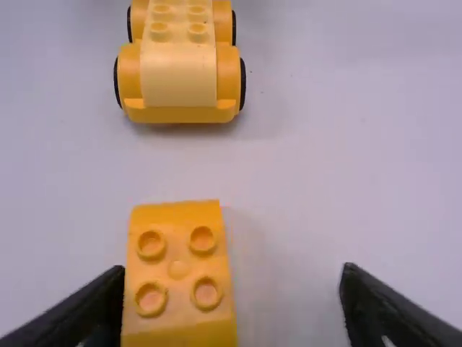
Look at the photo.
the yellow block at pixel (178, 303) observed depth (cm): 7.9
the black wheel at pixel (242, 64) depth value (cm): 14.0
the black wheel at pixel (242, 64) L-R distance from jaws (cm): 0.4 to the right
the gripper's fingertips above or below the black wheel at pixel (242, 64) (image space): below
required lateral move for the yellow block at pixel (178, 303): left
